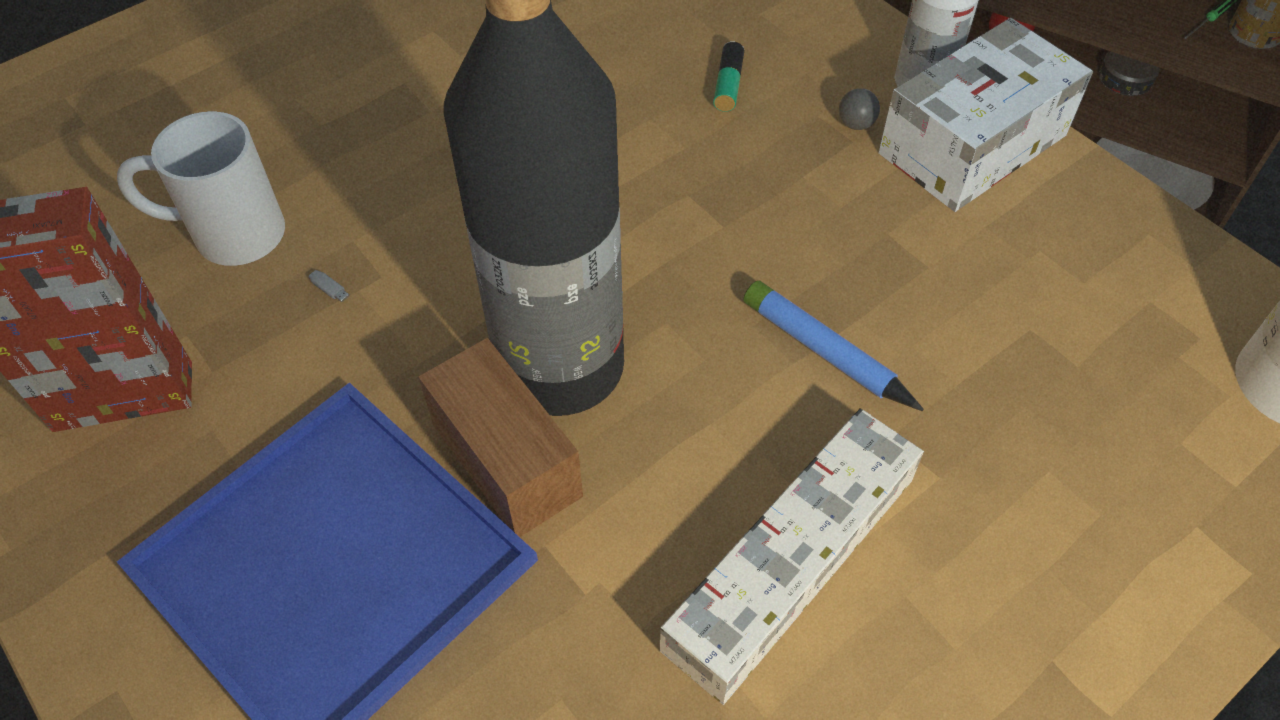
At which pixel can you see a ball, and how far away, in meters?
(859, 109), 0.856 meters

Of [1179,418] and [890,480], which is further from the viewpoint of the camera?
[1179,418]

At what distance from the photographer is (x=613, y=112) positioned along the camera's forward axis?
0.56 meters

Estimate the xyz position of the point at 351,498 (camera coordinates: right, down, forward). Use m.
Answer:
(-0.181, 0.087, 0.694)

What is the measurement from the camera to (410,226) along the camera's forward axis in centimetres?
82.7

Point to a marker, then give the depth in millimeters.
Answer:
(828,344), 741 millimeters

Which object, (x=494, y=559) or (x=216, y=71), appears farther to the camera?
(x=216, y=71)

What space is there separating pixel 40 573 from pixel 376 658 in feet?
0.72

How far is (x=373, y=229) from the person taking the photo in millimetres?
825

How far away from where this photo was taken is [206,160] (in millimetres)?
800

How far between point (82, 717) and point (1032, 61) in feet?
2.52

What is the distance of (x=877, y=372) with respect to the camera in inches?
28.62

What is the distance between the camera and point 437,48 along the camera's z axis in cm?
94.0

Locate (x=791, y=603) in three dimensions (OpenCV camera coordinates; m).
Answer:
(0.084, 0.135, 0.614)

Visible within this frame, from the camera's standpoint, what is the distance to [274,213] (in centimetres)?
80.3

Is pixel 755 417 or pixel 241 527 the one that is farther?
pixel 755 417

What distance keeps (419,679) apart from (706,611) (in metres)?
0.17

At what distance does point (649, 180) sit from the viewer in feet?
2.79

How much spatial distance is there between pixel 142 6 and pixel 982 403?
78.4cm
